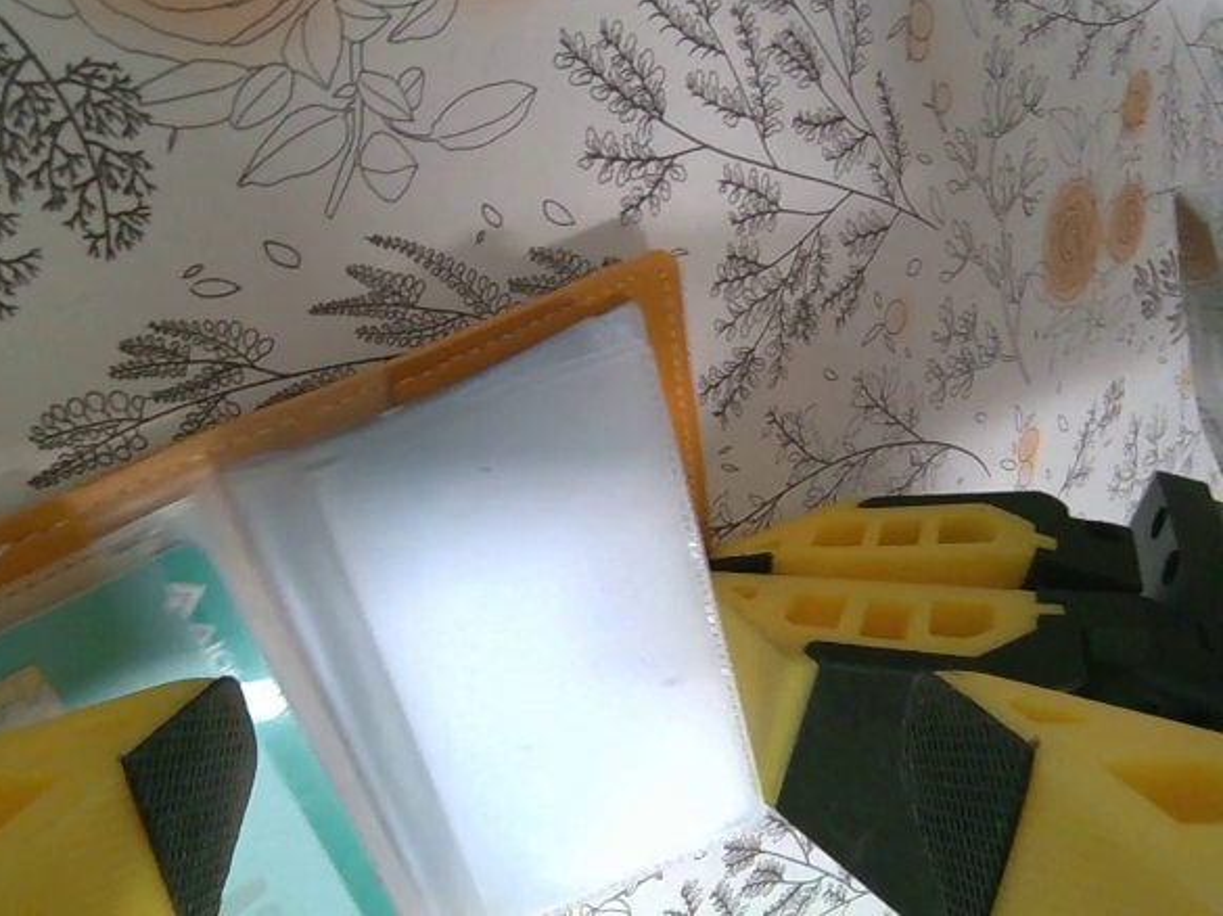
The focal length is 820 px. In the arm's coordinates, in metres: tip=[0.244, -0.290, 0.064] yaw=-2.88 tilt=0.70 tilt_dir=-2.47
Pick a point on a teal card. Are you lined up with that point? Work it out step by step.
Teal card: pixel (157, 624)
Where the gripper would land, going straight down: (420, 606)
Gap right in the picture ≈ -0.036 m
Gap up in the picture ≈ 0.005 m, ignoring height (the point only appears below the landing spot because of the viewpoint)
Picture right, in the arm's axes = (cos(yaw), sin(yaw)) = (cos(-2.88), sin(-2.88)) = (-0.966, -0.259)
Picture up, in the arm's axes = (-sin(yaw), cos(yaw)) = (0.259, -0.966)
Move = gap right × picture right + gap up × picture up = -0.036 × (-0.966, -0.259) + 0.005 × (0.259, -0.966) = (0.036, 0.004) m
Target = tip + move = (0.244, -0.290) + (0.036, 0.004) = (0.280, -0.286) m
Distance to move = √(0.036² + 0.004²) = 0.036 m
Lined up (within 0.02 m)? 0.036 ≥ 0.02, so no
